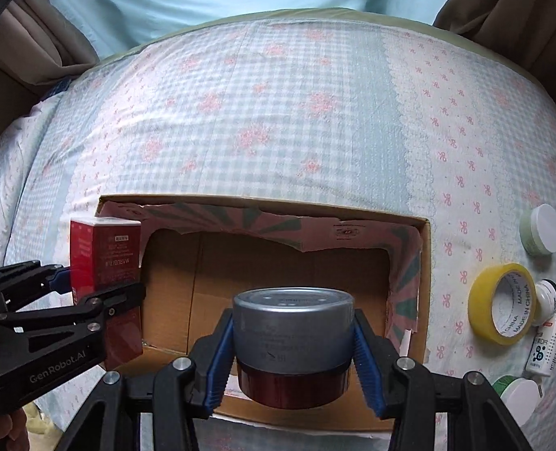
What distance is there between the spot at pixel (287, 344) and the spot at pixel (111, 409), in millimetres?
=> Around 63 millimetres, point to point.
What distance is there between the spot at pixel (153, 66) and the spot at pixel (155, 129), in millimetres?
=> Around 233 millimetres, point to point.
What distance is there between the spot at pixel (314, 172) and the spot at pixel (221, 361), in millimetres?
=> Around 246 millimetres, point to point.
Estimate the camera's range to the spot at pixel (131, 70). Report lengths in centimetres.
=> I'd estimate 44.8 centimetres.
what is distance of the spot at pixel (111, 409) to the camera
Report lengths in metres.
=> It's about 0.044 metres away.
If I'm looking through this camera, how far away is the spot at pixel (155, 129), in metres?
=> 0.361 metres, roughly.
